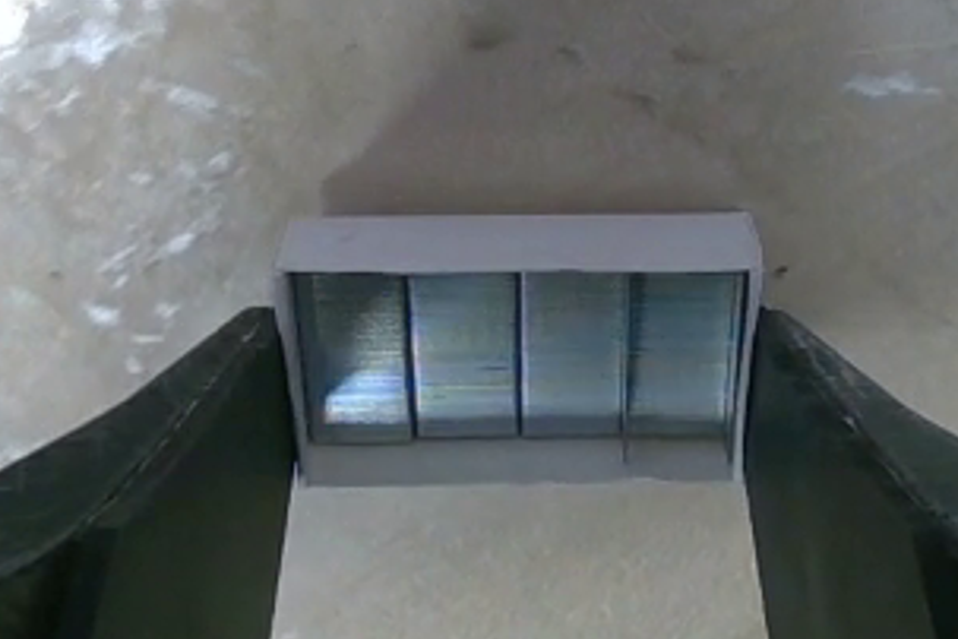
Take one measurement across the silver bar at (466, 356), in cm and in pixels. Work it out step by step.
Real size ≈ 1.2 cm
Endpoints: (411, 358), (512, 355)
Size in pixels = sqrt((512 - 411)^2 + (358 - 355)^2) = 101 px
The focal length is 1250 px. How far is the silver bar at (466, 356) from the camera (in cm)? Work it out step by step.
Distance = focal length * real size / size in pixels = 1250 * 1.2 / 101 = 14.9 cm
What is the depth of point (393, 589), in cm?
17.5
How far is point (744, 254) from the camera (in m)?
0.137
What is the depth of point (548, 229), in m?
0.141
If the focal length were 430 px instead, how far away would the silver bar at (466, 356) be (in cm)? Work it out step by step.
Distance = focal length * real size / size in pixels = 430 * 1.2 / 101 = 5.1 cm
